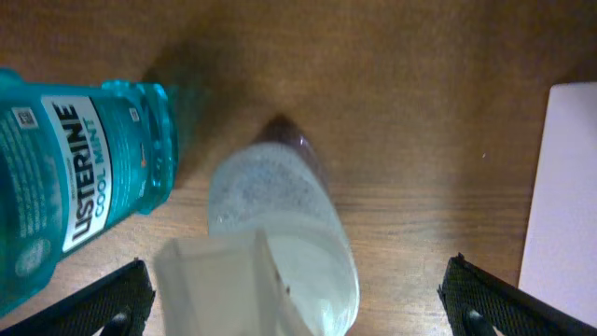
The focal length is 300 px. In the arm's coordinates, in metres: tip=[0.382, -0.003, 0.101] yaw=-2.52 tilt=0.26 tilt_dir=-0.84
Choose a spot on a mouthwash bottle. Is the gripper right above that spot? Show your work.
Mouthwash bottle: at (90, 139)
Spot straight below the gripper: (303, 187)
Gap right in the picture ≈ -0.082 m
Gap up in the picture ≈ 0.039 m
Picture right, in the arm's axes = (cos(yaw), sin(yaw)) = (cos(-2.52), sin(-2.52)) = (-0.813, -0.582)
Picture up, in the arm's axes = (-sin(yaw), cos(yaw)) = (0.582, -0.813)
Move = gap right × picture right + gap up × picture up = -0.082 × (-0.813, -0.582) + 0.039 × (0.582, -0.813) = (0.089, 0.016) m
New position = tip + move = (0.382, -0.003) + (0.089, 0.016) = (0.471, 0.013) m
Length of the move = √(0.089² + 0.016²) = 0.090 m
Lined up (within 0.02 m)? 0.090 ≥ 0.02, so no
